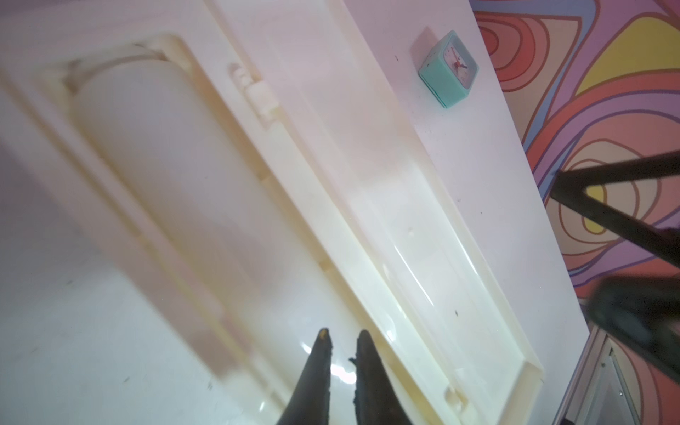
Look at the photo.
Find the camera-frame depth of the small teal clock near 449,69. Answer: About 274 millimeters.
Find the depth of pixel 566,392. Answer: About 365 millimeters.
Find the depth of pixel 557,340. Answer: About 369 millimeters.
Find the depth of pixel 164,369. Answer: About 146 millimeters.
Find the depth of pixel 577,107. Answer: About 360 millimeters.
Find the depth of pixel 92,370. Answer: About 132 millimeters.
